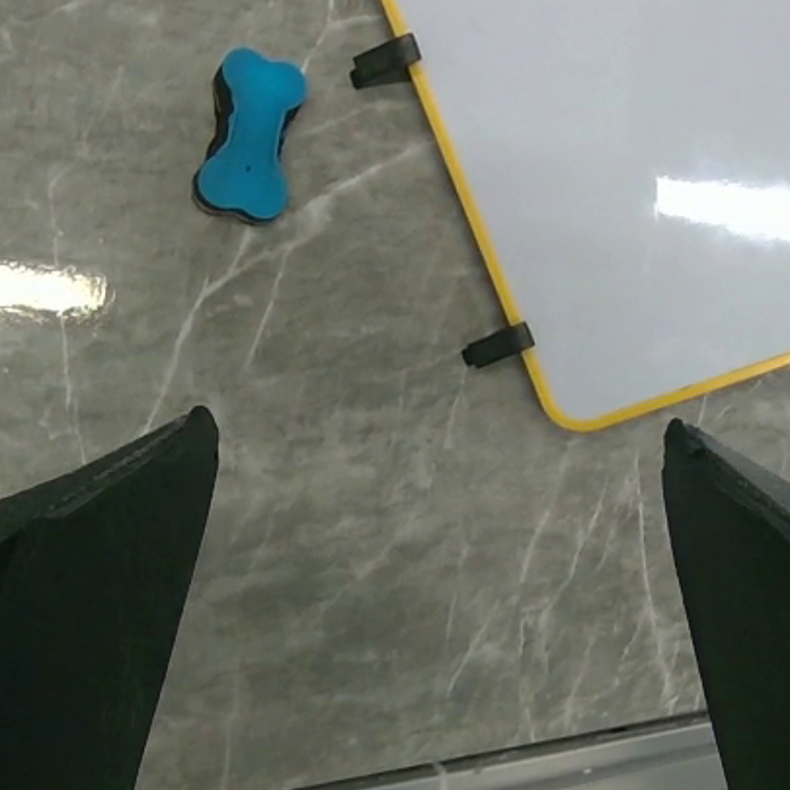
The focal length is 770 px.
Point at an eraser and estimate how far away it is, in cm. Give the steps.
Pixel: (248, 137)
Edge pixels: (235, 214), (267, 57)
Size in pixels = sqrt((267 - 235)^2 + (214 - 57)^2) = 160 px
Physical size ≈ 7.2 cm
Depth = focal length * physical size / size in pixels = 770 * 7.2 / 160 = 34.6 cm
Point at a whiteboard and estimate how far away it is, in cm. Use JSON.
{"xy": [668, 127], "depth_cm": 35.2}
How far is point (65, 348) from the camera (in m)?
0.31
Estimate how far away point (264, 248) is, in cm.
35.0
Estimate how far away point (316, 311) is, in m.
0.36
